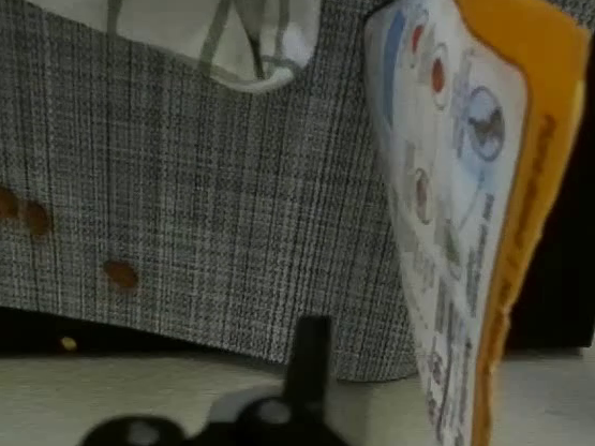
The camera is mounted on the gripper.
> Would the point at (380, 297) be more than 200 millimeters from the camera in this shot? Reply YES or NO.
YES
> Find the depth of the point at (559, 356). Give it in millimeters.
around 421 millimeters
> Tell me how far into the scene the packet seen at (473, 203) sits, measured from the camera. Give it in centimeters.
around 17.7 centimeters
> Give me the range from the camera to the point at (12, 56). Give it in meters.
around 0.343 meters
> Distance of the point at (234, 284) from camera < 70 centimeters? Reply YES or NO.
YES
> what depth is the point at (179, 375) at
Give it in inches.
around 16.9 inches
